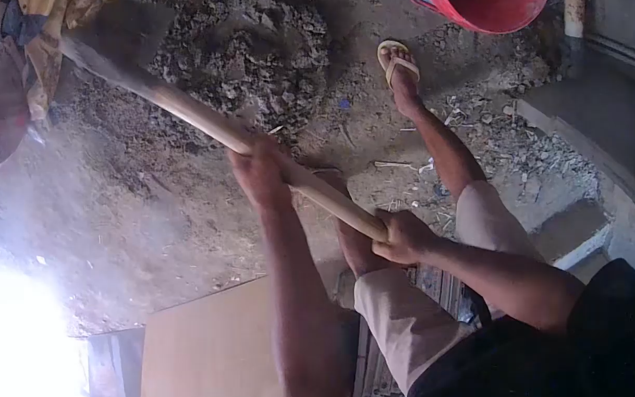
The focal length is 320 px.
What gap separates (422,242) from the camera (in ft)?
1.62

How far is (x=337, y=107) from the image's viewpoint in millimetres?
992

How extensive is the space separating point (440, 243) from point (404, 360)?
288 mm

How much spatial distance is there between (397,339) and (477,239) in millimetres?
271

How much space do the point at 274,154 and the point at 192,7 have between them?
600 mm

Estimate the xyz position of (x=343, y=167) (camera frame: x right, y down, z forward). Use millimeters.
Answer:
(89, -109, 1114)

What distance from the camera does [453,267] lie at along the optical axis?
455mm

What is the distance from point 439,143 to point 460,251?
415 millimetres

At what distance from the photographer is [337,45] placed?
0.86 meters

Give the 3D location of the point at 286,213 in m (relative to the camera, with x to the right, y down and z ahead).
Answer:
(-0.043, 0.021, 0.445)

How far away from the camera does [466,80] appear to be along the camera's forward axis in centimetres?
96.1

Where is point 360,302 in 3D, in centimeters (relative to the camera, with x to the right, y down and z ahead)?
(10.8, 26.1, 77.5)

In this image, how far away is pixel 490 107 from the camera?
1038mm

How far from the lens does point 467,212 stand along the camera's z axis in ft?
2.15

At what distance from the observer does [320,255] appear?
1.35 m

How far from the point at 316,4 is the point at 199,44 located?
341mm

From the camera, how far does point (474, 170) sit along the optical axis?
0.73 metres

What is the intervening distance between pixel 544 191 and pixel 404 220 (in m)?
1.29
